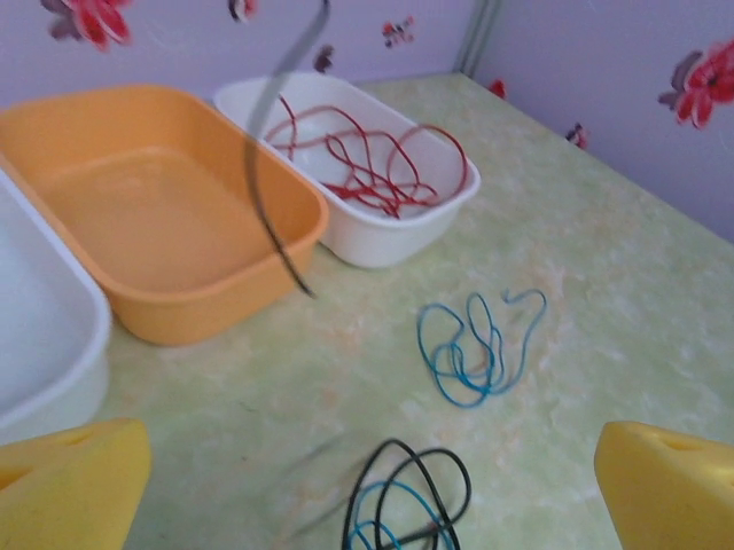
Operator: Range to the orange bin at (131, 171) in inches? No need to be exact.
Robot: About 16 inches.
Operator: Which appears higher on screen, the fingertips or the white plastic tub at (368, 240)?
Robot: The white plastic tub at (368, 240) is higher in the picture.
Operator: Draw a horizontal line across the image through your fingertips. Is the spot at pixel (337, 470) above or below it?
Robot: In the image, the spot at pixel (337, 470) is below the fingertips.
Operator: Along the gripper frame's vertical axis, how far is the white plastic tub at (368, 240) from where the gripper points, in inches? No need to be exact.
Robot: It's 3 inches down in the gripper's frame.
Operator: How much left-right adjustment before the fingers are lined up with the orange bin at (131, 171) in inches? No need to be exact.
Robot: It comes to 9 inches to the left.
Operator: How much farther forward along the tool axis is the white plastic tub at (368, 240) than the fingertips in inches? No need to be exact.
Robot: Something like 10 inches.
